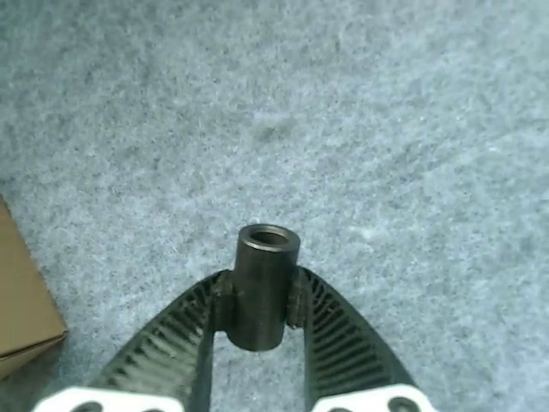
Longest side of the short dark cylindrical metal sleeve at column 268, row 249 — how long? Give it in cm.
~3.8 cm.
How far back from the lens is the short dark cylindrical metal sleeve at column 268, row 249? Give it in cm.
~10.7 cm.
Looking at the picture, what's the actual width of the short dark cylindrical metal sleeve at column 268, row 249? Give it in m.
~0.017 m.
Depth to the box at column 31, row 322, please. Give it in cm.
~15.7 cm.
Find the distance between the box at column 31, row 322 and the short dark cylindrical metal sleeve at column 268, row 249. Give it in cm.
~11.6 cm.
